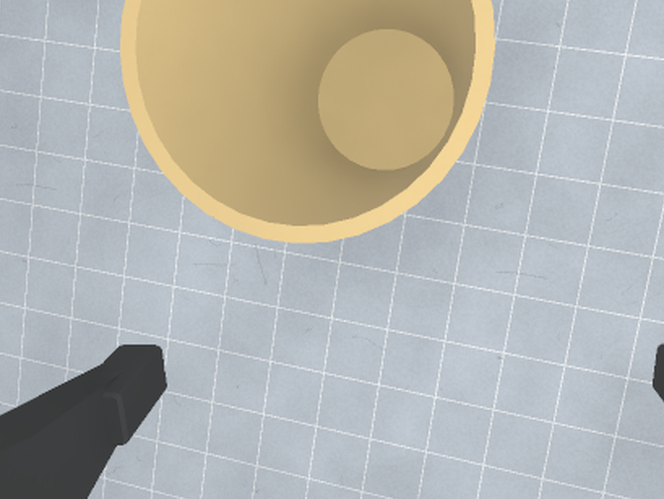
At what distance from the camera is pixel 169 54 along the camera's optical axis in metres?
0.12

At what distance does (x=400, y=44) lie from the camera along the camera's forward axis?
0.17m

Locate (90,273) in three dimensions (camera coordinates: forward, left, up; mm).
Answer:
(208, 79, -8)

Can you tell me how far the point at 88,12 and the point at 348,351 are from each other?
0.440 feet

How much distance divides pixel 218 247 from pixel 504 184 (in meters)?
0.09

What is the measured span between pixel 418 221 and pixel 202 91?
0.07m

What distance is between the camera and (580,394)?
6.57 inches

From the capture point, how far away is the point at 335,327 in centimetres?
18.6

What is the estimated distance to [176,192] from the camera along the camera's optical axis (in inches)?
7.70

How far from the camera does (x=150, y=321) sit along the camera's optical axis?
0.669 ft

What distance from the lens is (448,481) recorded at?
7.16 inches

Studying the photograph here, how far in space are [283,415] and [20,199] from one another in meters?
0.11

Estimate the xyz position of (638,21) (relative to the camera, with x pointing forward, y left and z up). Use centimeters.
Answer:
(15.0, -8.2, 6.1)

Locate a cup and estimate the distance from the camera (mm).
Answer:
(307, 41), 156 mm

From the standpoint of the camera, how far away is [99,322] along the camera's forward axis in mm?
209
